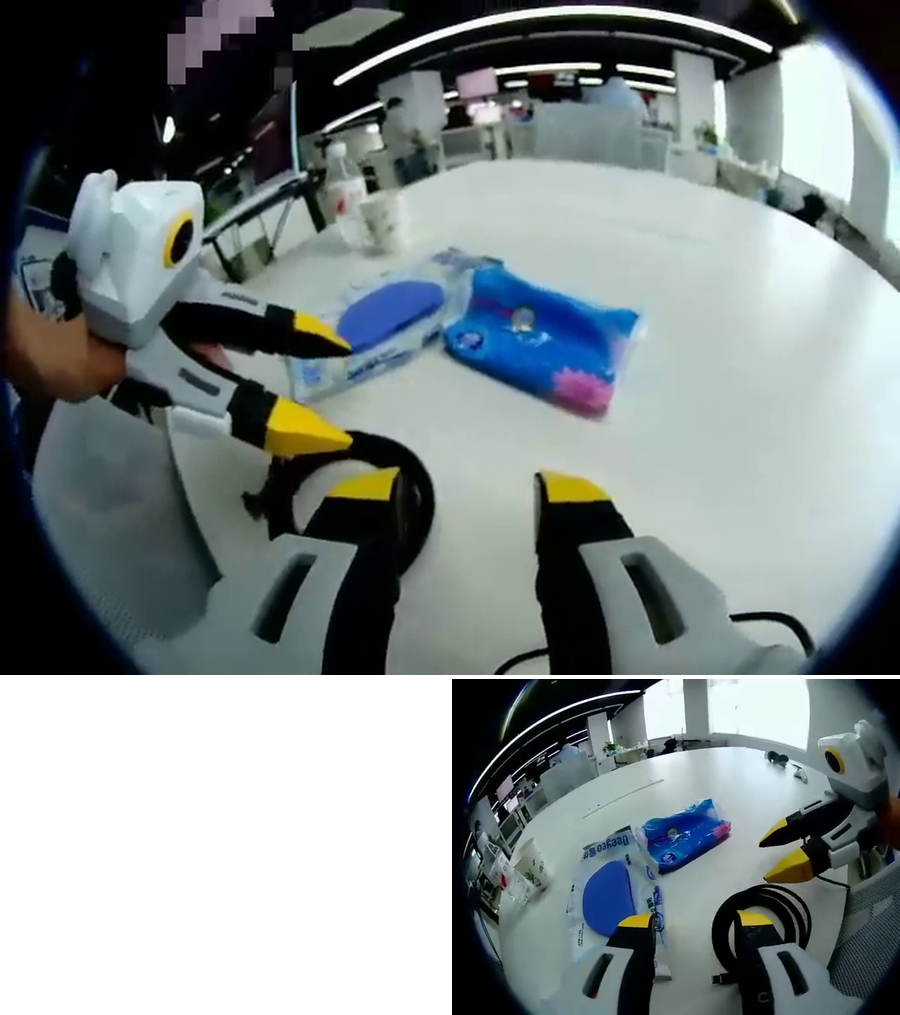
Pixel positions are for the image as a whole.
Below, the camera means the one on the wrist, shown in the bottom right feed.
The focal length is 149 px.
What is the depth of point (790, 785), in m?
0.434
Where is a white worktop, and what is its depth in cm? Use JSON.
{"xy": [732, 791], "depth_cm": 36.4}
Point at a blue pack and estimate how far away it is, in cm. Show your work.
Location: (683, 837)
Edges: (675, 813), (699, 856)
Size in pixels = sqrt((699 - 675)^2 + (856 - 813)^2) = 49 px
Actual size ≈ 7.6 cm
Depth = focal length * actual size / size in pixels = 149 * 7.6 / 49 = 23.1 cm
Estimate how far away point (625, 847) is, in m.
0.216
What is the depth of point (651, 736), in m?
3.135
